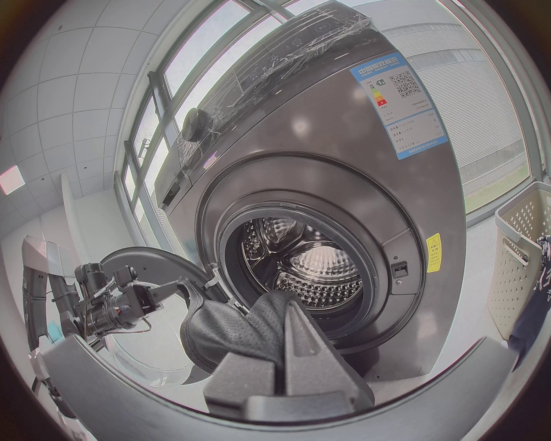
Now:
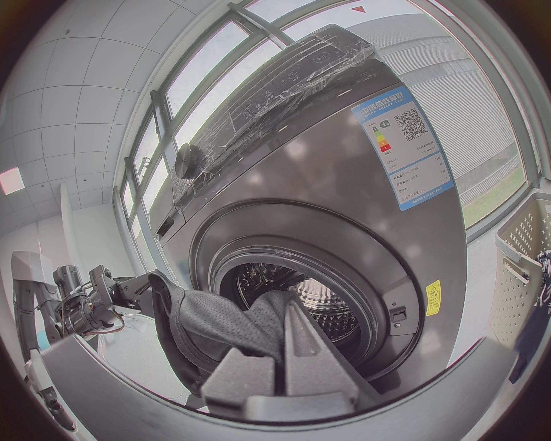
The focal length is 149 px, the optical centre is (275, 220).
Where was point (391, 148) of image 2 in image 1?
[386, 102]
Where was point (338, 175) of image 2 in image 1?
[339, 126]
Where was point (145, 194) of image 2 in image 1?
[147, 177]
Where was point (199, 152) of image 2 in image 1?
[206, 115]
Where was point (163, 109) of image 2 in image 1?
[161, 89]
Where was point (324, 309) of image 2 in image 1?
[325, 281]
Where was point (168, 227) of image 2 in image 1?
[173, 195]
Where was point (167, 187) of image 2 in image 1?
[173, 155]
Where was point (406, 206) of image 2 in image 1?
[403, 155]
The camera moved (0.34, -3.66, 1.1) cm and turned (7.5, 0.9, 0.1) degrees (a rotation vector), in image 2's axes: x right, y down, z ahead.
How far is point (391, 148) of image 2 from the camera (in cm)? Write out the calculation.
In image 1: (386, 102)
Lens distortion: too large to triangulate
Depth ~ 10.7 cm
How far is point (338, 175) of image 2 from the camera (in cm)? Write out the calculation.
In image 1: (339, 126)
Lens distortion: too large to triangulate
Depth ~ 13.6 cm
